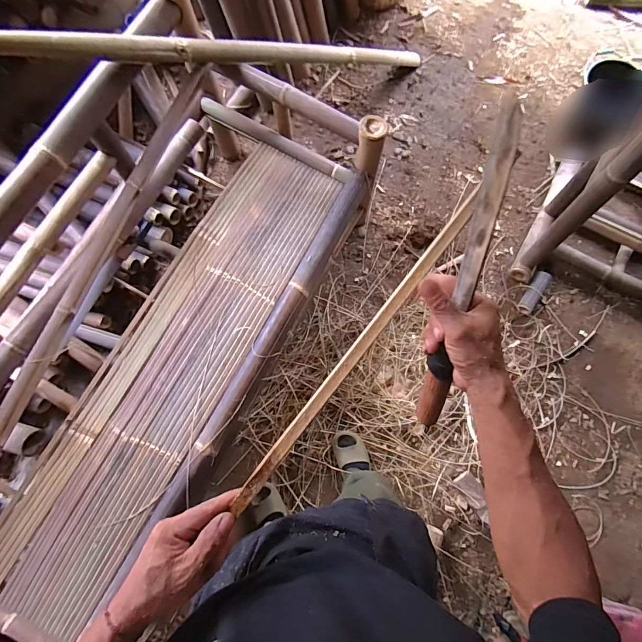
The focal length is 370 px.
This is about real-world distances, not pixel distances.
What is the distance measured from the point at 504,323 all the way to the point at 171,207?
1340 millimetres

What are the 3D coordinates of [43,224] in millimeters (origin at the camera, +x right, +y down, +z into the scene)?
(-724, -246, 1086)

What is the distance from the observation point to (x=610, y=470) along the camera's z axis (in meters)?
1.219

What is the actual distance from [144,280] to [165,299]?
0.403 meters

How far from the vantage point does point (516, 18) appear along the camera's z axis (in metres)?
1.750

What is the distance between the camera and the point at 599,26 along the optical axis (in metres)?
1.710

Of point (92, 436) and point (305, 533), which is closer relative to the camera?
point (305, 533)

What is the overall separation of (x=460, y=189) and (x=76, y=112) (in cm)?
130.2

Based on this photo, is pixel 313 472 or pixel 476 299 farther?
pixel 313 472

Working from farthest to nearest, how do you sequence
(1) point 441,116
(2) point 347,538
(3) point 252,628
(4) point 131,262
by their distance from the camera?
1. (1) point 441,116
2. (4) point 131,262
3. (2) point 347,538
4. (3) point 252,628

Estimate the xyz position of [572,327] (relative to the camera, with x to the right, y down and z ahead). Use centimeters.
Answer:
(100.7, 3.1, 138.4)

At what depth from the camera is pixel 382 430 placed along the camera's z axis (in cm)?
130.7

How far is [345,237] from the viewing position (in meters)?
1.391

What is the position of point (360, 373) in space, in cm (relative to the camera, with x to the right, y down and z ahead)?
(15.6, 20.0, 134.6)

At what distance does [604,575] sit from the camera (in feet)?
3.739

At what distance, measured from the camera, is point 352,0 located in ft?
5.668

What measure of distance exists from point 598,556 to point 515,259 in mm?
1144

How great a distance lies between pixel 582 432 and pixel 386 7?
200.8cm

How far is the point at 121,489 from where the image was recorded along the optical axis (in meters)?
1.013

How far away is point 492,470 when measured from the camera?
34.9 centimetres

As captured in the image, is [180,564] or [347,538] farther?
[347,538]

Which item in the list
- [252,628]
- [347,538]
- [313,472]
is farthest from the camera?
[313,472]

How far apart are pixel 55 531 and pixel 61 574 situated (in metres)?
0.107
